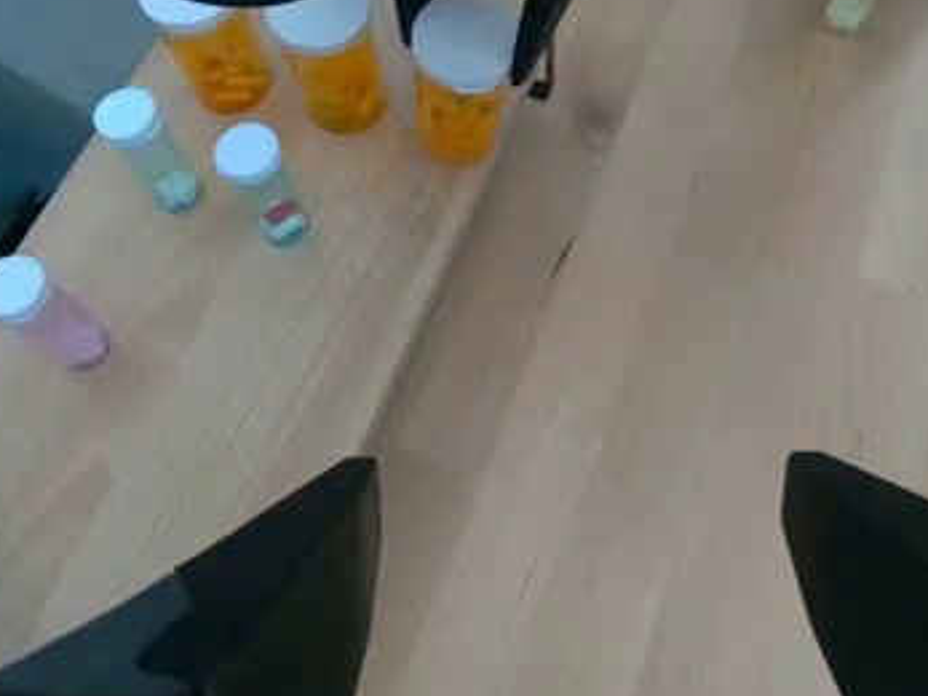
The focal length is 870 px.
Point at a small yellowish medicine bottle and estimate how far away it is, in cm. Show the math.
Pixel: (466, 28)
Edges: (418, 78), (506, 78)
Apparent size = 506 - 418 = 88 px
Actual size ≈ 3.7 cm
Depth = focal length · actual size / apparent size = 870 · 3.7 / 88 = 36.6 cm
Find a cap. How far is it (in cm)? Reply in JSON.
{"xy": [244, 151], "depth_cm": 35.5}
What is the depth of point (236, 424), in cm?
37.3
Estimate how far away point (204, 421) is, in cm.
37.4
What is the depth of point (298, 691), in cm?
7.5
